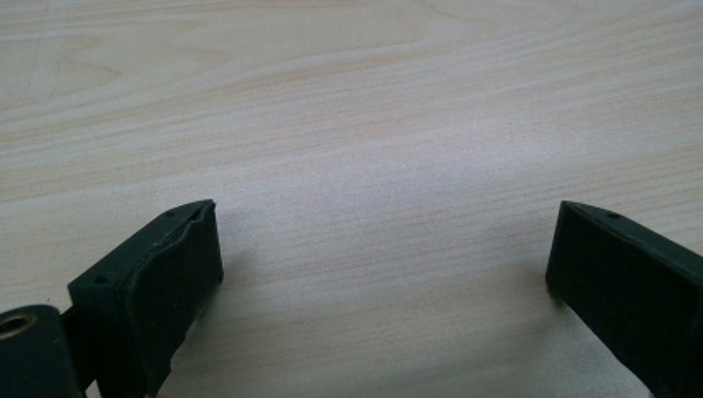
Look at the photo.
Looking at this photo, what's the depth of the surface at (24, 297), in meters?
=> 0.097 meters
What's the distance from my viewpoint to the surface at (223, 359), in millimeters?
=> 90 millimeters
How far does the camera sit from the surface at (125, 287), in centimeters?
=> 5.7 centimeters
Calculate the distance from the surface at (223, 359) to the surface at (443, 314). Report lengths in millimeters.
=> 57 millimeters
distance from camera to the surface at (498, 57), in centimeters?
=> 13.6 centimeters
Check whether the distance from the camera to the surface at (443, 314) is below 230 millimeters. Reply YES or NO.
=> YES
